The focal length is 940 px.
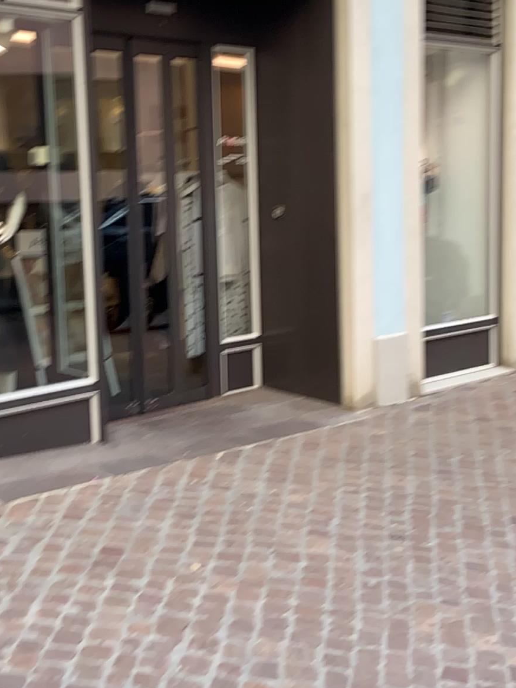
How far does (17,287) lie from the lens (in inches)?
186

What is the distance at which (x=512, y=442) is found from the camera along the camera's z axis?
16.0 ft

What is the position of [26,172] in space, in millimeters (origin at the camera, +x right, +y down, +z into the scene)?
(-1203, -889, 4820)

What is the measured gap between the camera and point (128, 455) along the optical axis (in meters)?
4.43

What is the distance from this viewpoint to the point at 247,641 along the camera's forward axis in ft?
9.18

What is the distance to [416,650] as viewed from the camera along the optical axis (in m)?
2.81

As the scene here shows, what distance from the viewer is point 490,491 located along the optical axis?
13.7ft

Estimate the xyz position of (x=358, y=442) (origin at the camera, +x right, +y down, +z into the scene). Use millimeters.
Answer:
(506, 496, 4828)

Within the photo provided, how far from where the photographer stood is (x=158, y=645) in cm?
274

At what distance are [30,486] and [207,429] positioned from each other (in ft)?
4.17

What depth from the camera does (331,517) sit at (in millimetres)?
3791

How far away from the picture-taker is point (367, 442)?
4.83 metres

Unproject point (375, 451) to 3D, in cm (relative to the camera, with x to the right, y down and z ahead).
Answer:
(58, 52, 468)
